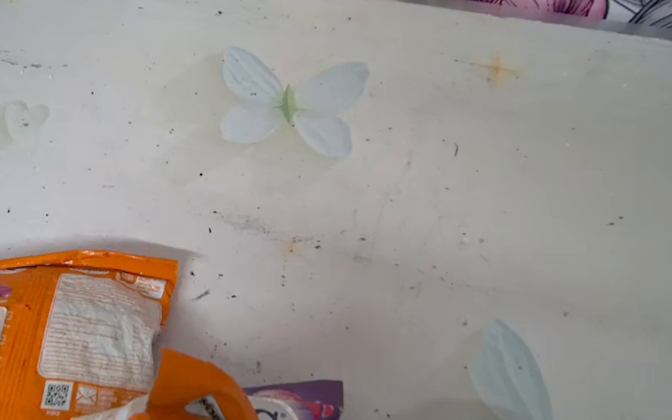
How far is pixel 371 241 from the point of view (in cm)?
31.1

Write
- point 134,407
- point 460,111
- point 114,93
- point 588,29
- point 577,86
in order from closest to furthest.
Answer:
point 134,407 → point 114,93 → point 460,111 → point 577,86 → point 588,29

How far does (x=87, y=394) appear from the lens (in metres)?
0.193

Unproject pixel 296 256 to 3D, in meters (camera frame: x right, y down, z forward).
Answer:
(-0.026, 0.027, 0.298)

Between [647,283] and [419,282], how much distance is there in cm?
12.1

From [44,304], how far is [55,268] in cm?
3.1

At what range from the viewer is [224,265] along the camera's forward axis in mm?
286

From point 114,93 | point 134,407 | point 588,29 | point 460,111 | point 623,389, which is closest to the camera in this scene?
point 134,407

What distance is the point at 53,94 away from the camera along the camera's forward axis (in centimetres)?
32.4

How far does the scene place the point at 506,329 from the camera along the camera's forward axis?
0.300m

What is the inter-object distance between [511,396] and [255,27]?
0.927 ft

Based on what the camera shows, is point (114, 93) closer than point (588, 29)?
Yes

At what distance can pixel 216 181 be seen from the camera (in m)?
0.312

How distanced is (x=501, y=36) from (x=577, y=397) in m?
0.238

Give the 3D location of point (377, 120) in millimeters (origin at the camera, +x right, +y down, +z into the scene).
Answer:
(23, -54, 357)

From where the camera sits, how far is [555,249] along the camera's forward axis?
330 millimetres

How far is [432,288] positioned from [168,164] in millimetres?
174

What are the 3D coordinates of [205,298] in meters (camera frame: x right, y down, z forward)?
(-0.075, 0.048, 0.274)

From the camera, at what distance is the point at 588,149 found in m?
0.370

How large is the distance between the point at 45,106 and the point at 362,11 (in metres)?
0.247

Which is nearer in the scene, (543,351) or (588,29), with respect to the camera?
(543,351)

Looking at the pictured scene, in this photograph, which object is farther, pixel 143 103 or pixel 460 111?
pixel 460 111

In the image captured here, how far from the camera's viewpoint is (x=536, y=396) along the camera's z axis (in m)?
0.285
